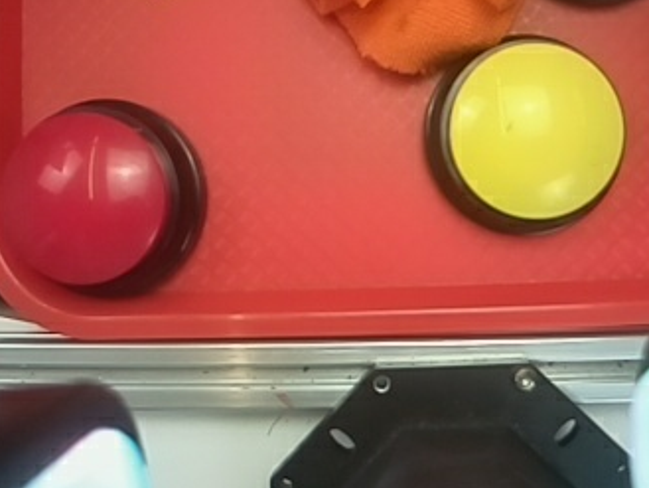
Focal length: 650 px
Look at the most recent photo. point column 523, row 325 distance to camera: 0.276m
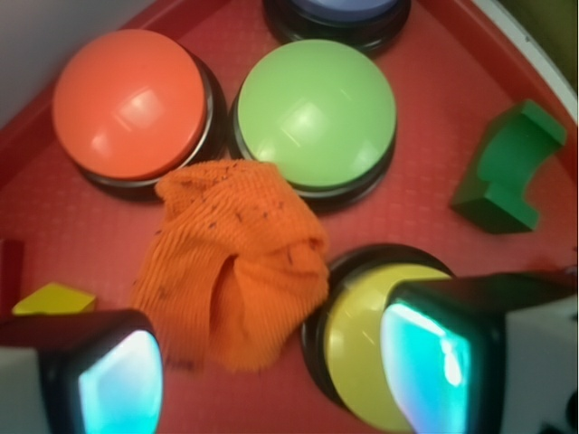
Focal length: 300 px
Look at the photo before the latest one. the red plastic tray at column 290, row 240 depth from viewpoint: 0.292m
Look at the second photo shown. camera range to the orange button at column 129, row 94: 0.128m
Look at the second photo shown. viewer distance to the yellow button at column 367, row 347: 0.122m
